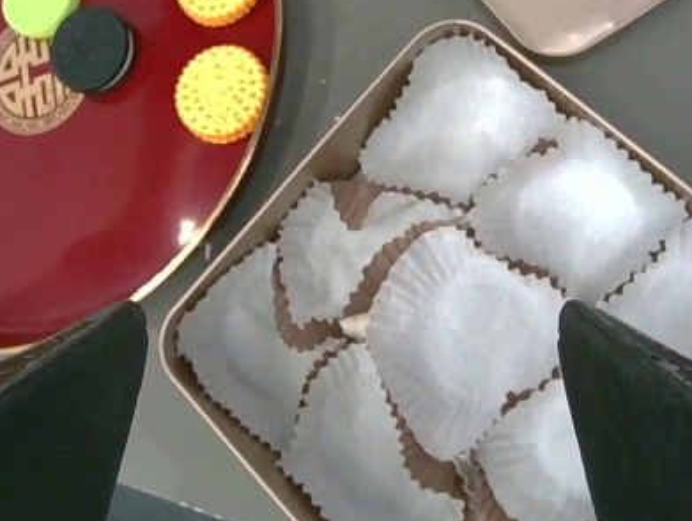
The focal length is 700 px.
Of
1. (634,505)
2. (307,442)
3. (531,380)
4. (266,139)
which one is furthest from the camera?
(266,139)

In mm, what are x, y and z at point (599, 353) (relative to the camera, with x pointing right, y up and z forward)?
(46, -17, 125)

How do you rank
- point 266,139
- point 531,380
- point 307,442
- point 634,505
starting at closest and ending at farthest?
point 634,505 < point 531,380 < point 307,442 < point 266,139

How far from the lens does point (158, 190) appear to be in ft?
1.132

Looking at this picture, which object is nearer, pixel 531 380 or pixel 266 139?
pixel 531 380

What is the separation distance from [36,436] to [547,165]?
0.729 ft

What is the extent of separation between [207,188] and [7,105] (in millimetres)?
134

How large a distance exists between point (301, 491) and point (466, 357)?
0.085 metres

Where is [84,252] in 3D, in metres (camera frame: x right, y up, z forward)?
(-0.132, 0.004, 0.354)

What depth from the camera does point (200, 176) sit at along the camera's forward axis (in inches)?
13.34

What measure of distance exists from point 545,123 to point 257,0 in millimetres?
156

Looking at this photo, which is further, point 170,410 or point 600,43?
point 170,410

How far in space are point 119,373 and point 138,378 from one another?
13 mm

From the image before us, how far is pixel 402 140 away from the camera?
30.2 cm

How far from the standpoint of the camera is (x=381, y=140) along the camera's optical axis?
29.9 cm

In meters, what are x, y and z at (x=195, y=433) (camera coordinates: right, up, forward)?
(-0.070, -0.081, 0.332)

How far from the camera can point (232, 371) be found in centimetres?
29.6

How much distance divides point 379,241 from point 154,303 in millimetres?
121

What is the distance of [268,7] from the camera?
335mm

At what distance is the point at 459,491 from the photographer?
274 mm

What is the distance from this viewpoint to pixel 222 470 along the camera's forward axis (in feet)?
1.072

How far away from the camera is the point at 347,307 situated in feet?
0.973

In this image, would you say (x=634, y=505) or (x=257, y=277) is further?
(x=257, y=277)
